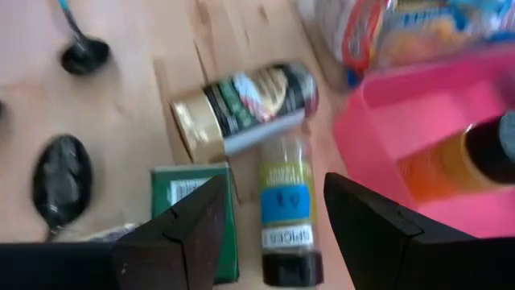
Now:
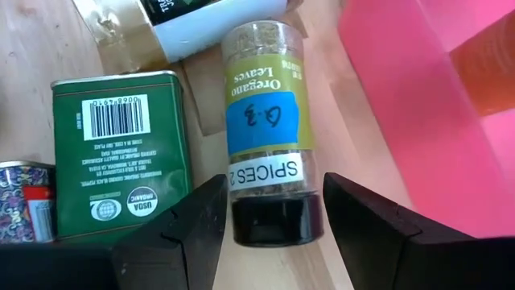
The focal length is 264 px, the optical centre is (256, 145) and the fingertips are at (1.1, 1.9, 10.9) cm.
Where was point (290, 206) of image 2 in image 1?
[303, 261]
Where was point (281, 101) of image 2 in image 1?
[299, 190]
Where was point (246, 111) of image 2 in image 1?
[277, 195]
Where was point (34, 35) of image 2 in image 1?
[127, 127]
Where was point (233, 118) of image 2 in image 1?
[267, 198]
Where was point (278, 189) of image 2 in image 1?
[296, 249]
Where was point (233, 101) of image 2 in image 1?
[268, 187]
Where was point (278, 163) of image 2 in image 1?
[297, 231]
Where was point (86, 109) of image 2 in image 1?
[173, 186]
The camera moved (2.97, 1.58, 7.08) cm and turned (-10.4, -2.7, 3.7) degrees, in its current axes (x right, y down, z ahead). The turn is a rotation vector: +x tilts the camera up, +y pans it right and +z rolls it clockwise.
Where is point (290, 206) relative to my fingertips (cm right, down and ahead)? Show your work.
Match in image 1: (303, 261)
Lens distortion: small
Without the rotation = (303, 261) rotated by (10.4, 2.7, -3.7) degrees = (318, 205)
Parallax in x = 318 − 290 = 28 px
Pixels from centre = 318 − 256 = 62 px
Depth = (focal length × move right − pixels from centre × move ahead) ÷ parallax = (264 × 2.97 − 62 × 7.08) ÷ 28 = (784.08 − 438.96) ÷ 28 = 345.12 ÷ 28 = 12.3 cm
Right of the camera = (x − centre x) × depth ÷ focal length = (290 − 256) × 12.3 ÷ 264 = 1.6 cm
Down from the camera = (y − centre y) × depth ÷ focal length = (206 − 145) × 12.3 ÷ 264 = 2.8 cm
Offset = (right, down, depth) − fingertips = (1.6, 2.8, 12.3) − (1.1, 1.9, 10.9) = (0.5, 0.9, 1.4) cm
Between the fingers? maybe
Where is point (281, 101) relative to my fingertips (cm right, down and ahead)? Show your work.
Match in image 1: (299, 190)
Lens distortion: small
Without the rotation = (299, 190) rotated by (10.4, 2.7, -3.7) degrees = (313, 139)
Parallax in y = 139 − 101 = 38 px
Pixels from centre = 139 − 145 = -6 px
Depth = (focal length × move down − pixels from centre × move ahead) ÷ parallax = (264 × 1.58 − (-6) × 7.08) ÷ 38 = (417.12 − (-42.48)) ÷ 38 = 459.6 ÷ 38 = 12.1 cm
Right of the camera = (x − centre x) × depth ÷ focal length = (281 − 256) × 12.1 ÷ 264 = 1.1 cm
Down from the camera = (y − centre y) × depth ÷ focal length = (101 − 145) × 12.1 ÷ 264 = -2.0 cm
Offset = (right, down, depth) − fingertips = (1.1, -2.0, 12.1) − (1.1, 1.9, 10.9) = (0.0, -3.9, 1.2) cm
Between the fingers? no
